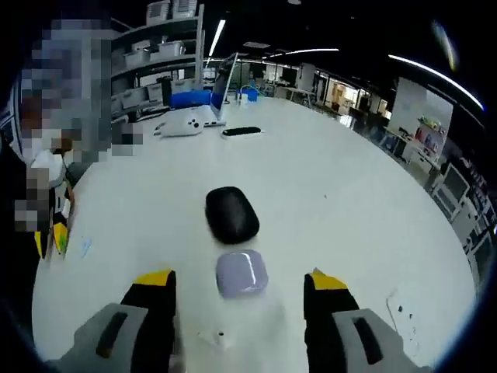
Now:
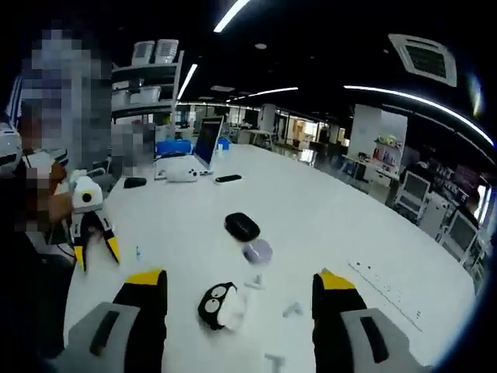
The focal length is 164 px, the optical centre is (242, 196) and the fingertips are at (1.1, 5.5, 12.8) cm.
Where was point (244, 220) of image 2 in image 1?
[233, 204]
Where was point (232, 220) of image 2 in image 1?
[214, 202]
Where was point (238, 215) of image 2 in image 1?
[226, 193]
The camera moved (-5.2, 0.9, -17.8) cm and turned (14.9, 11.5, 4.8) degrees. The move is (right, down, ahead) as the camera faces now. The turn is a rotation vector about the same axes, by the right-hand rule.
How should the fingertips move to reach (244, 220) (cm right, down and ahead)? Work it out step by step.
Match in image 1: (233, 204)
Lens distortion: small
Corrected for the turn = (233, 204) rotated by (-14.9, -11.5, -4.8) degrees = (200, 252)
Shift in x = 200 − 244 = -44 px
Pixels from centre = 200 − 242 = -42 px
Depth = (focal length × move right − pixels from centre × move ahead) / shift = (164 × (-5.2) − (-42) × (-17.8)) / (-44) = (-852.8 − 747.6) / (-44) = -1600.4 / (-44) = 36.4 cm
Right of the camera = (x − centre x) × depth / focal length = (244 − 242) × 36.4 / 164 = 0.4 cm
Down from the camera = (y − centre y) × depth / focal length = (220 − 196) × 36.4 / 164 = 5.3 cm
Offset = (right, down, depth) − fingertips = (0.4, 5.3, 36.4) − (1.1, 5.5, 12.8) = (-0.7, -0.2, 23.6) cm
Between the fingers? no
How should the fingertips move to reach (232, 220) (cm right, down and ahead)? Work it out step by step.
Match in image 1: (214, 202)
Lens distortion: small
Corrected for the turn = (214, 202) rotated by (-14.9, -11.5, -4.8) degrees = (179, 252)
Shift in x = 179 − 232 = -53 px
Pixels from centre = 179 − 242 = -63 px
Depth = (focal length × move right − pixels from centre × move ahead) / shift = (164 × (-5.2) − (-63) × (-17.8)) / (-53) = (-852.8 − 1121.4) / (-53) = -1974.2 / (-53) = 37.2 cm
Right of the camera ≈ -2.2 cm
Down from the camera ≈ 5.3 cm
Offset = (right, down, depth) − fingertips = (-2.2, 5.3, 37.2) − (1.1, 5.5, 12.8) = (-3.3, -0.2, 24.4) cm
Between the fingers? no
